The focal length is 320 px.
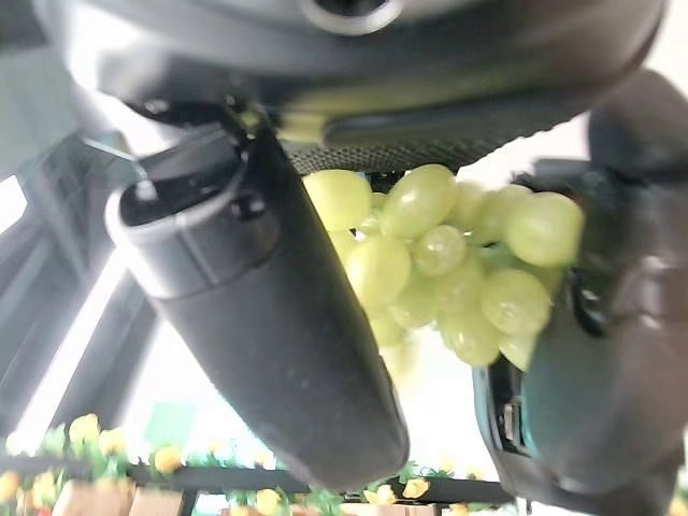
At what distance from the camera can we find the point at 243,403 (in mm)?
67

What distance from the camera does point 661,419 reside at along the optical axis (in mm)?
78

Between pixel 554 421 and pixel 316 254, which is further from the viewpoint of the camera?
pixel 554 421

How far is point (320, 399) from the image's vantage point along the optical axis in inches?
2.80

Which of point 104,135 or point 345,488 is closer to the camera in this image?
point 104,135

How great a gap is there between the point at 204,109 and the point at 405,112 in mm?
33

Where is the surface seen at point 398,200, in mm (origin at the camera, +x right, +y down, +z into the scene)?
(16, -19, 92)

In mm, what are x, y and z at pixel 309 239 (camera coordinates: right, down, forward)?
(-7, -6, 63)

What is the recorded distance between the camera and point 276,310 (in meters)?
0.063

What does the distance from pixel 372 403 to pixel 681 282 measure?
0.077 m

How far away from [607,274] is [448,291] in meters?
0.040

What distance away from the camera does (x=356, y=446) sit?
8.0cm

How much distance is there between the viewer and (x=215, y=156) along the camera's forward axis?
0.177 feet

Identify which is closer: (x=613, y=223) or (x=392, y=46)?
(x=392, y=46)

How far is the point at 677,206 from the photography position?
73 millimetres

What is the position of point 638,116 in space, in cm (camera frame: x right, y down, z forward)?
(7.1, -3.6, 7.6)

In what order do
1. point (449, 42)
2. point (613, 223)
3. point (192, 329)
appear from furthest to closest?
point (613, 223) → point (192, 329) → point (449, 42)

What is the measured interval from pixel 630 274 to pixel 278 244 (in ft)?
0.276

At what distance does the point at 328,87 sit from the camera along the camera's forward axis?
0.160 ft

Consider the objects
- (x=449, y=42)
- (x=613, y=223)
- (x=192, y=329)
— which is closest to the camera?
(x=449, y=42)

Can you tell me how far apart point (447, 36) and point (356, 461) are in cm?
8.9

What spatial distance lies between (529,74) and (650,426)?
0.299ft

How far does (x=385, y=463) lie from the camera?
86mm
